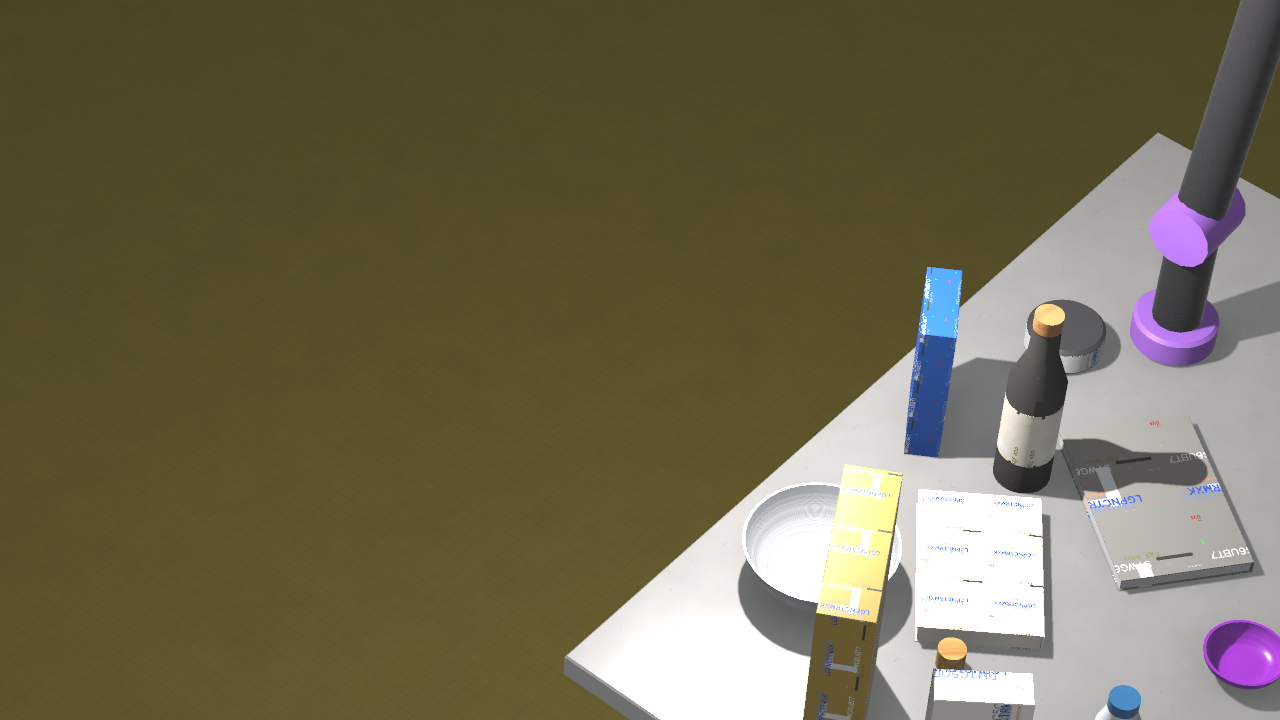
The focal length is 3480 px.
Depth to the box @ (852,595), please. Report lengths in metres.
From where the picture was taken, the box @ (852,595) is about 3.11 m away.

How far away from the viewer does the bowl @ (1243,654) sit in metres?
Along the camera's viewing axis, the bowl @ (1243,654) is 3.44 m out.

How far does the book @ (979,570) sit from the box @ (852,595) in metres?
The segment joining the box @ (852,595) and the book @ (979,570) has a length of 0.40 m.

